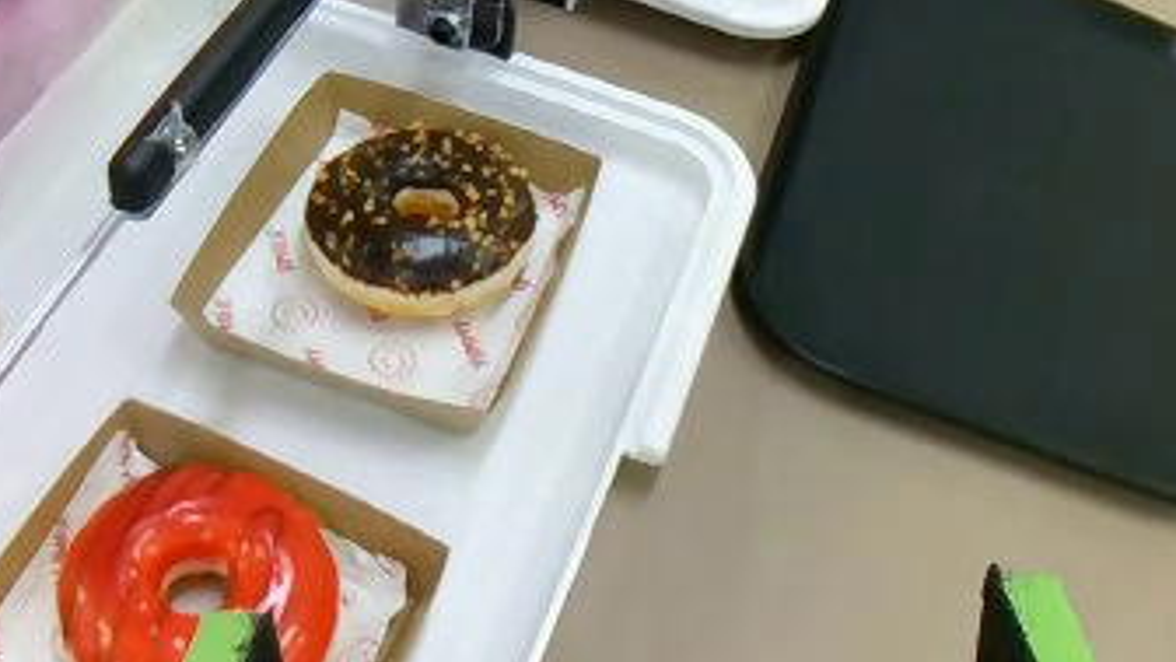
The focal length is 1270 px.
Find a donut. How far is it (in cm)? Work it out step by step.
Position in the image: (421, 211)
Endpoints: (306, 222), (533, 222)
Apparent span = 533 - 306 = 227 px
True span: about 9.2 cm
Distance from the camera = focal length * true span / apparent span = 1270 * 9.2 / 227 = 51.5 cm
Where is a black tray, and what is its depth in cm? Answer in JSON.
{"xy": [1006, 222], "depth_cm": 59.4}
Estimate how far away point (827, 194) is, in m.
0.589
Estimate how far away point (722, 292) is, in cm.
51.8
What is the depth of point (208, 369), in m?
0.483
